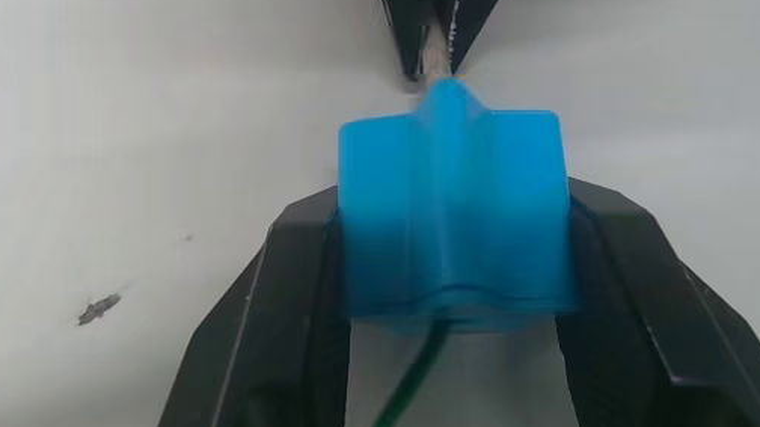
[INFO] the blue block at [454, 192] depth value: 8cm.
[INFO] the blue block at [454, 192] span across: 3cm.
